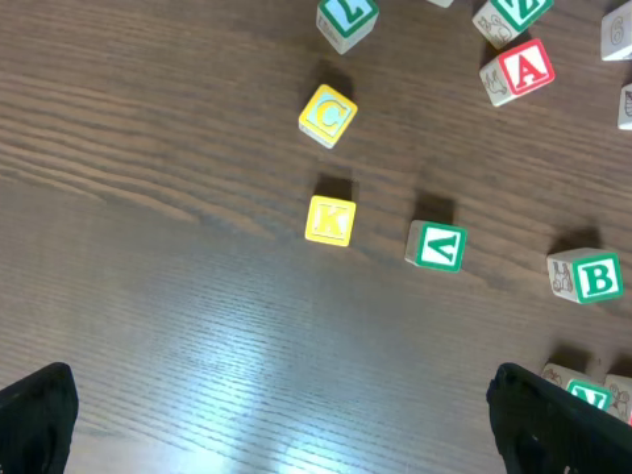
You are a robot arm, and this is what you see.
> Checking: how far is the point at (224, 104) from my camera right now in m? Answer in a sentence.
The camera is separated from the point at (224, 104) by 0.313 meters.
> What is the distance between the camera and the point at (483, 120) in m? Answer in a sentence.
The distance between the lens and the point at (483, 120) is 0.320 meters.
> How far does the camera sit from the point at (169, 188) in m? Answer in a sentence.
From the lens, the point at (169, 188) is about 0.315 meters away.
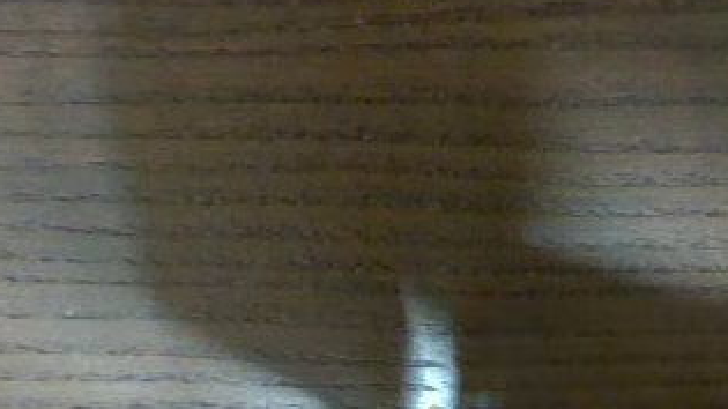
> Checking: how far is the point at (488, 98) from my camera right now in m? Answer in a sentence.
The camera is separated from the point at (488, 98) by 0.087 meters.
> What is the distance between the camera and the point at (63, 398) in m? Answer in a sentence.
The distance between the lens and the point at (63, 398) is 0.102 meters.
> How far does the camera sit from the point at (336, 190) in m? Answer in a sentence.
From the lens, the point at (336, 190) is about 0.091 meters away.
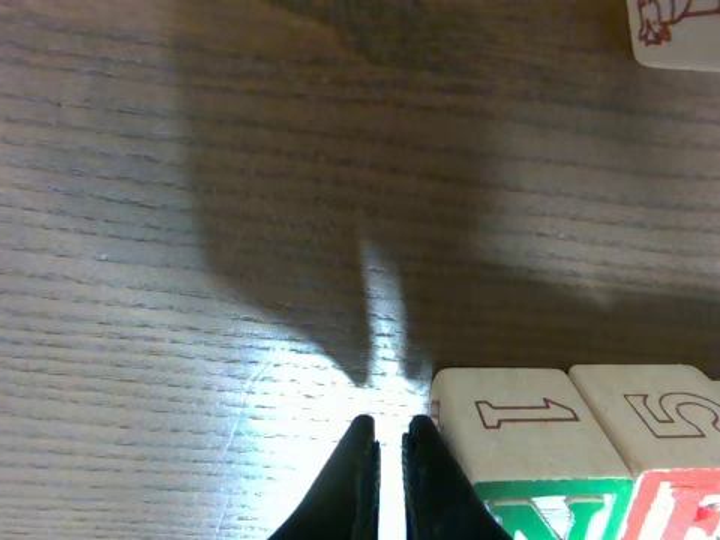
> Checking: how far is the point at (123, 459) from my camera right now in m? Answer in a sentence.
The camera is separated from the point at (123, 459) by 0.112 meters.
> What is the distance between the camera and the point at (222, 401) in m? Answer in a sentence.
The distance between the lens and the point at (222, 401) is 0.106 meters.
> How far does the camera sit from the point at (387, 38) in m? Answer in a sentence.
From the lens, the point at (387, 38) is about 0.077 meters away.
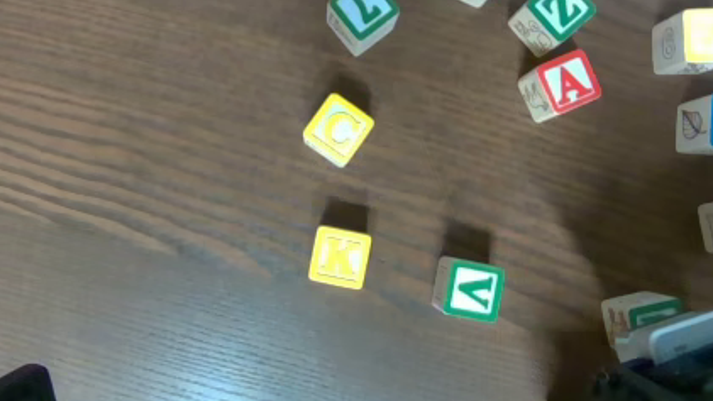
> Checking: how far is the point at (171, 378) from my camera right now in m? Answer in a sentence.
The camera is separated from the point at (171, 378) by 0.323 meters.
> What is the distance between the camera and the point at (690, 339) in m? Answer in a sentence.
The distance between the lens and the point at (690, 339) is 0.223 meters.
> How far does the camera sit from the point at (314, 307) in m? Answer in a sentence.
From the lens, the point at (314, 307) is about 0.331 meters away.
